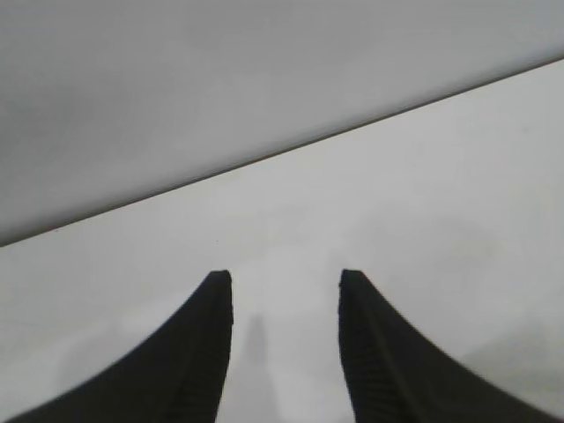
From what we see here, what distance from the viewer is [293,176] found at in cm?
32.1

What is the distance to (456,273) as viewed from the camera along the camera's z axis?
301mm

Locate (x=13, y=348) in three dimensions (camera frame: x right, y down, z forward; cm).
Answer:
(-15.0, 8.1, 25.1)

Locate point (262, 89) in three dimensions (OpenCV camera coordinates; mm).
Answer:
(-15, -66, 271)

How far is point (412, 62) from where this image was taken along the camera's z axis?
12.42 inches

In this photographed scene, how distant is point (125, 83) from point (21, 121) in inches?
2.00

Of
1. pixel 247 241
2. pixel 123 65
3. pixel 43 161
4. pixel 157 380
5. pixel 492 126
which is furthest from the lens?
pixel 492 126

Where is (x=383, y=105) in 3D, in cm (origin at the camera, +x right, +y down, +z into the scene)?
(7.4, -7.3, 35.0)

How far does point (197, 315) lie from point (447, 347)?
228 millimetres

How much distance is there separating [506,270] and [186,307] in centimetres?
26.8

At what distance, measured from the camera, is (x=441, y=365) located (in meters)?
0.077

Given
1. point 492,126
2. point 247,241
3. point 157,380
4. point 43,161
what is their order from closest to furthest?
1. point 157,380
2. point 43,161
3. point 247,241
4. point 492,126

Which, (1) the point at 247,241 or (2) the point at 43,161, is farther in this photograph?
(1) the point at 247,241

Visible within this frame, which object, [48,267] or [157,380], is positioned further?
[48,267]

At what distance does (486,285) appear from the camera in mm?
300

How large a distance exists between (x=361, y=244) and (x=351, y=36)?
5.15 inches

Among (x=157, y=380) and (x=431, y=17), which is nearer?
(x=157, y=380)

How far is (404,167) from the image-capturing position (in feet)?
1.098

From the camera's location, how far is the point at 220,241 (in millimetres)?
293

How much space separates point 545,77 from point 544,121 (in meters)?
0.048

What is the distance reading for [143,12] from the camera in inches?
7.61

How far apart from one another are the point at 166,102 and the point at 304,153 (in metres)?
0.116

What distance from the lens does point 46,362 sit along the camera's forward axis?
0.250 meters
